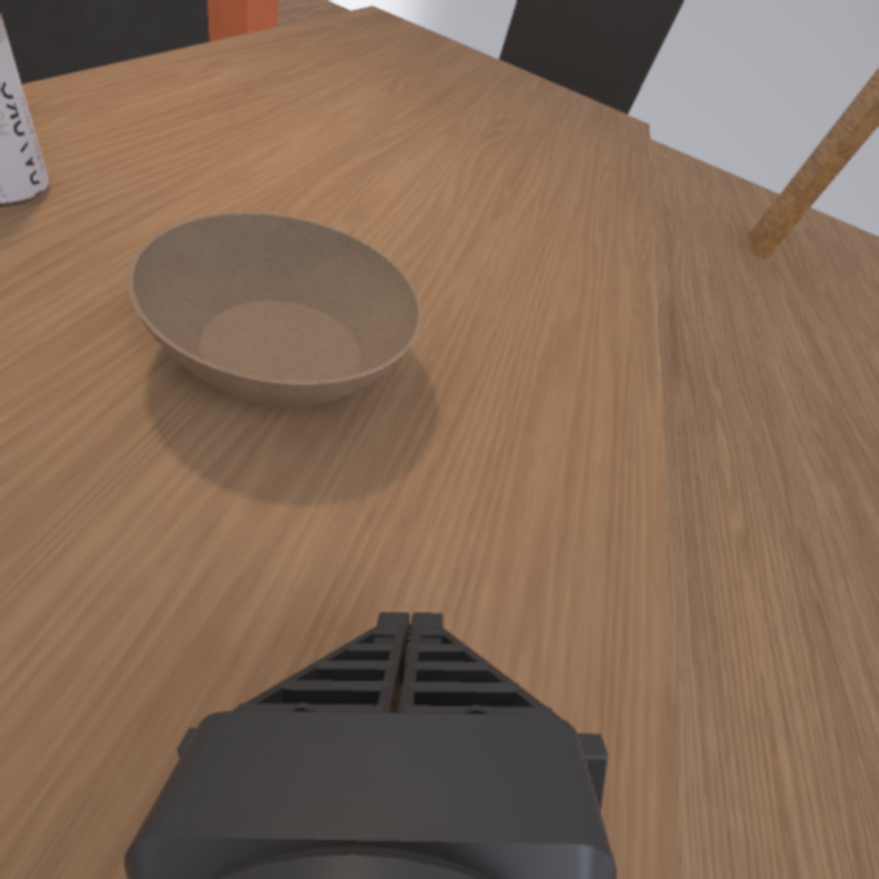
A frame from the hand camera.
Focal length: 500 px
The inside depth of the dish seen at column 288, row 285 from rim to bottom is 44 millimeters.
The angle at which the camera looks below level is 47°.
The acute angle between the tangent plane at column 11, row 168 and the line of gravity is 0°.
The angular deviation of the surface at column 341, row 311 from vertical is 41°.
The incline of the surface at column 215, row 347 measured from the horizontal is 0°.
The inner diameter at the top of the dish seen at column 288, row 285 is 142 millimeters.
